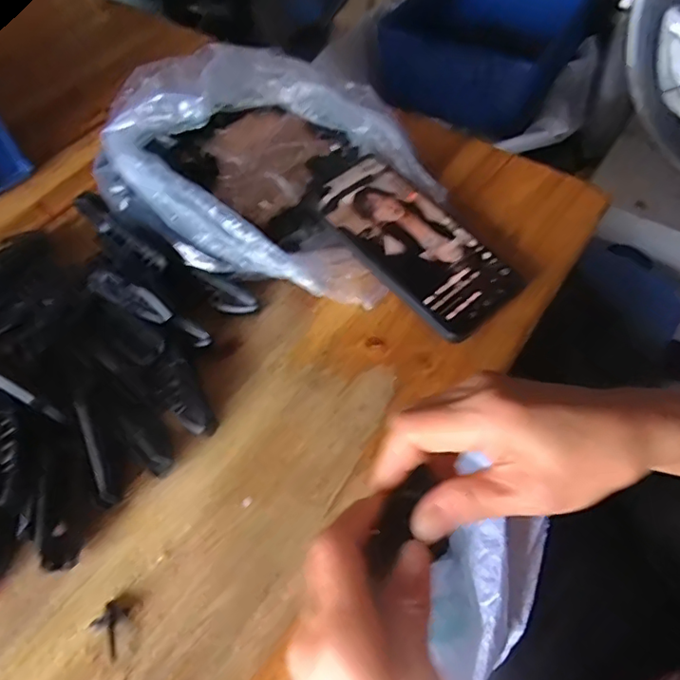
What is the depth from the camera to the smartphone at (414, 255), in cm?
40.4
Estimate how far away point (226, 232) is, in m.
0.387
